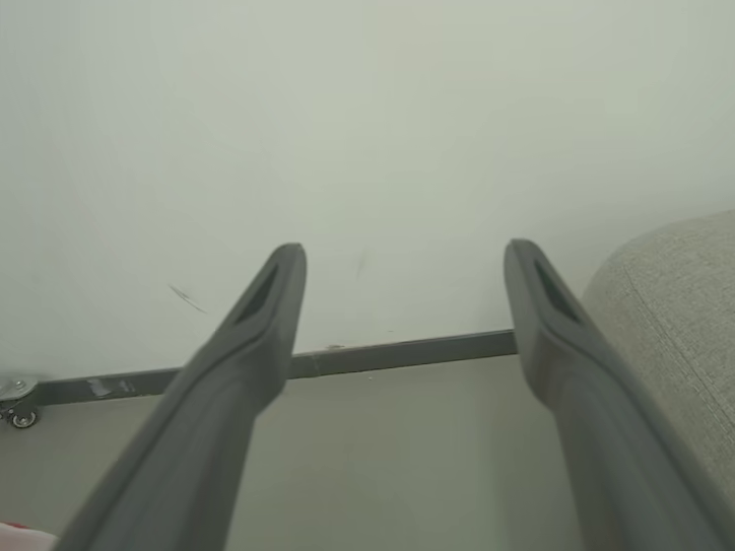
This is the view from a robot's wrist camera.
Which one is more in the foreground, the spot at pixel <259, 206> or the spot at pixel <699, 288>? the spot at pixel <699, 288>
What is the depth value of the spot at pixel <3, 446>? 794 mm
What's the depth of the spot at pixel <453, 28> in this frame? 542 mm
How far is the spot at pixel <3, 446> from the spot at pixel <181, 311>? 374 mm
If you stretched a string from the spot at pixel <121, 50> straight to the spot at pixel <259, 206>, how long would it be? 235 mm
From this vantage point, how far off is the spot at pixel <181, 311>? 762 mm
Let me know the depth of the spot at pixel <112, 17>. 560 mm
